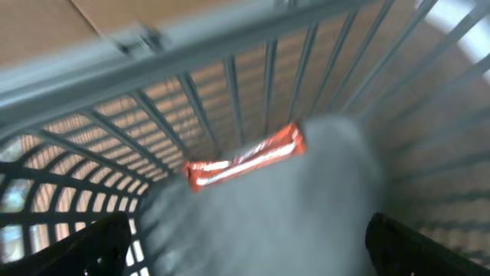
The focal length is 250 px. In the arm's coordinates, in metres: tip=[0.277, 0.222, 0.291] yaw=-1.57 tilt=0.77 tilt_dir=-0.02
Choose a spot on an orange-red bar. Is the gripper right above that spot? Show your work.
Orange-red bar: pixel (244, 156)
Going straight down, the gripper lands at: (240, 221)
Error right in the picture: about 0.003 m
Error up in the picture: about 0.093 m
Picture right, in the arm's axes = (cos(yaw), sin(yaw)) = (cos(-1.57), sin(-1.57)) = (0.001, -1.000)
Picture up, in the arm's axes = (-sin(yaw), cos(yaw)) = (1.000, 0.001)
Move = error right * picture right + error up * picture up = 0.003 * (0.001, -1.000) + 0.093 * (1.000, 0.001) = (0.093, -0.003) m
Goal = tip + move = (0.277, 0.222) + (0.093, -0.003) = (0.370, 0.219) m
Length of the move = sqrt(0.093^2 + (-0.003)^2) = 0.093 m
Lined up (within 0.02 m)? 0.093 >= 0.02, so no
